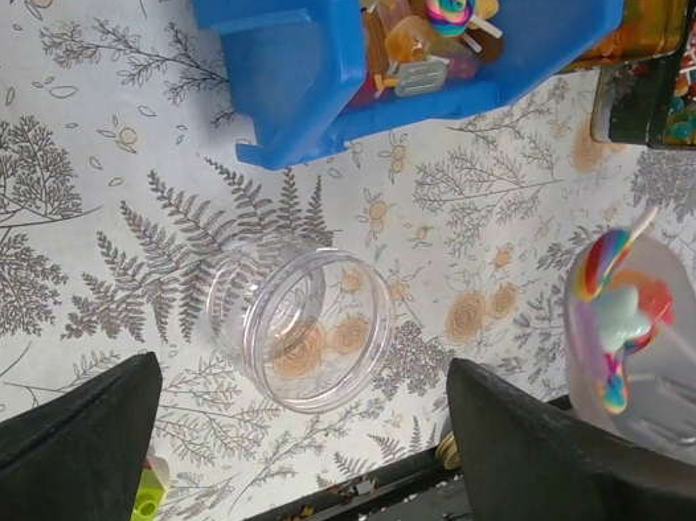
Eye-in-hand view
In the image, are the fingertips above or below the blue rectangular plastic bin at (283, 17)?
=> below
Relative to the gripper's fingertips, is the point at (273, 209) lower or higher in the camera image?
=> higher
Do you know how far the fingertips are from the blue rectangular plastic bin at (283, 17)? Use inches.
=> 4.7
